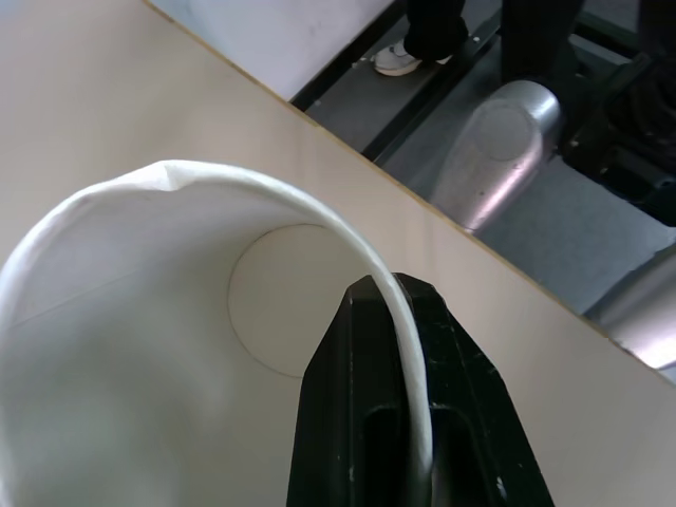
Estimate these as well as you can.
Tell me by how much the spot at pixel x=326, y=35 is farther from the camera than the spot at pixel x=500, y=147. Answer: 0.592 m
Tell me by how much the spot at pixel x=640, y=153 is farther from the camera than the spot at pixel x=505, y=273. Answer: 0.097 m
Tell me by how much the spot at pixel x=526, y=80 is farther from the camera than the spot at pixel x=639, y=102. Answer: 0.084 m
